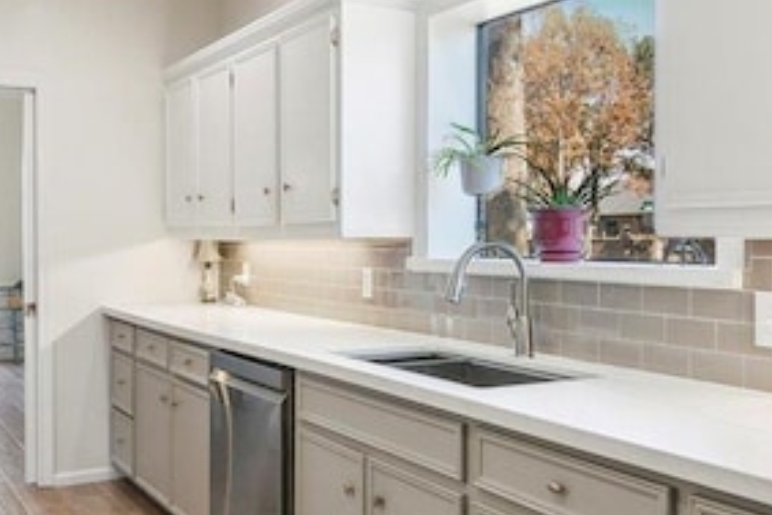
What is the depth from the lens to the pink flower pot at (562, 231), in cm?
273.0
